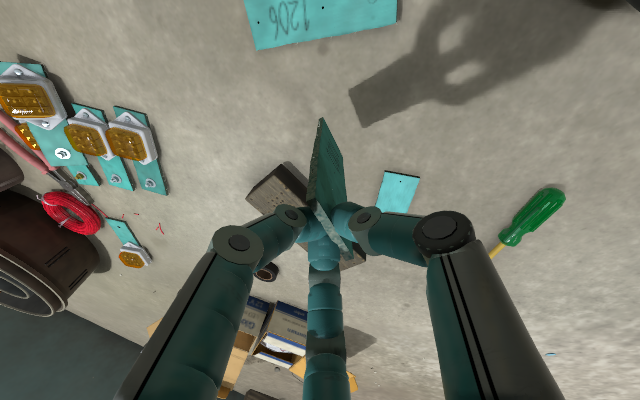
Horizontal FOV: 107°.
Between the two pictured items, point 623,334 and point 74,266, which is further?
point 74,266

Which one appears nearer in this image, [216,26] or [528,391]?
[528,391]

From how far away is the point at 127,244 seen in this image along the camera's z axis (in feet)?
1.848

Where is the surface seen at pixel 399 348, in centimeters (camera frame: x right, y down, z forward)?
(21.1, 39.4, 63.2)

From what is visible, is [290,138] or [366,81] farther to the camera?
[290,138]

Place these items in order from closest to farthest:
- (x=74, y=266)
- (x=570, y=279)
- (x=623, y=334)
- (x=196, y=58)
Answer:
(x=196, y=58) → (x=570, y=279) → (x=623, y=334) → (x=74, y=266)

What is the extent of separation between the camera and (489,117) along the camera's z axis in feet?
0.851

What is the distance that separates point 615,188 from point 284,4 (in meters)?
0.421

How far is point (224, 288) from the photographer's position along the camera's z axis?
64 mm

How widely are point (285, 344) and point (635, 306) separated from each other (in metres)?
0.639

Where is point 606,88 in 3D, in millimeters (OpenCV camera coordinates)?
(271, -105, 225)

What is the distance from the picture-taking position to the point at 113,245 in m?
0.598

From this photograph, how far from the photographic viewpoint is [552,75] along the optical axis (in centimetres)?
22.7

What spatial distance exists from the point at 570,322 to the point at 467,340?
0.609 meters

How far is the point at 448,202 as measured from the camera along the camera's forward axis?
334mm

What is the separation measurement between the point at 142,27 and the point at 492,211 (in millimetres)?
494

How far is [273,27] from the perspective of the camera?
0.244 m

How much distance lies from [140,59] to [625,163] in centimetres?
57.5

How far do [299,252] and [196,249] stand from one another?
0.806ft

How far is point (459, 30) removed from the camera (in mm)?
221

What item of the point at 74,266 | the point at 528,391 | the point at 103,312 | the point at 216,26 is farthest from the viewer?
the point at 103,312

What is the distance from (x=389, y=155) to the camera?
309mm

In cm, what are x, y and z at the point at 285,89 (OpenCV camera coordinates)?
(-4.1, -13.2, 28.4)
